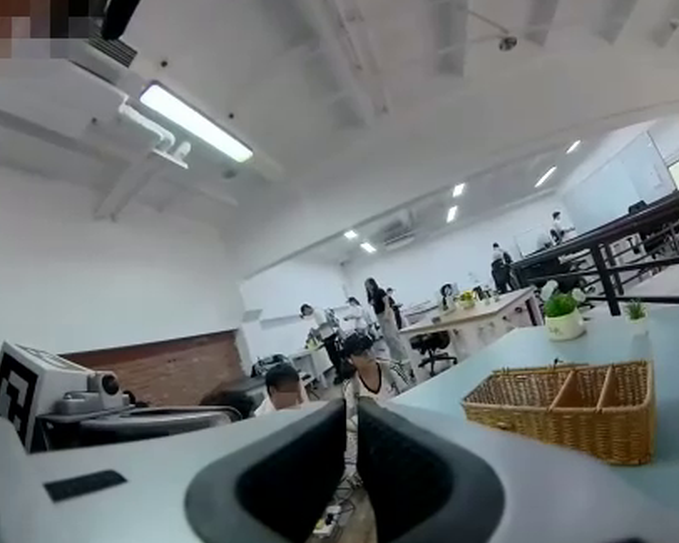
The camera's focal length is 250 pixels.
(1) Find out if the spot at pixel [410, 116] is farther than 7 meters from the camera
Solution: Nope.
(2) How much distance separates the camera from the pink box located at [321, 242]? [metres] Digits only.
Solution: Not in frame.
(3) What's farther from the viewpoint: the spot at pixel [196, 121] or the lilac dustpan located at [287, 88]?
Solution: No lilac dustpan in view.
